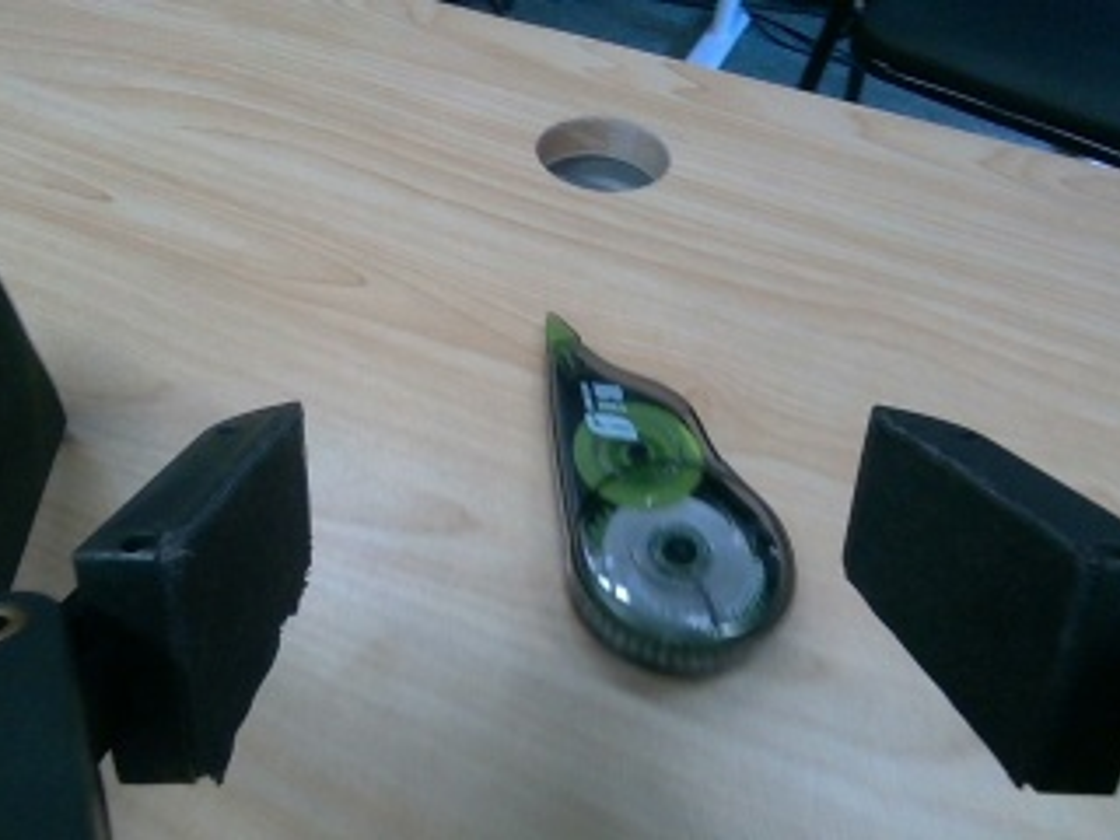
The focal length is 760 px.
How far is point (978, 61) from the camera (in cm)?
70.2
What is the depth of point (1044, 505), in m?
0.074
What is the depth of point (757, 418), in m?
0.207
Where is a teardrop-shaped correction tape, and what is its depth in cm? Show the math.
Pixel: (677, 537)
Edge pixels: (553, 408), (744, 650)
Size in the image = √((744 − 553)² + (650 − 408)²) = 308 px
Actual size ≈ 7.2 cm
Distance = focal length × actual size / size in the image = 760 × 7.2 / 308 = 17.8 cm
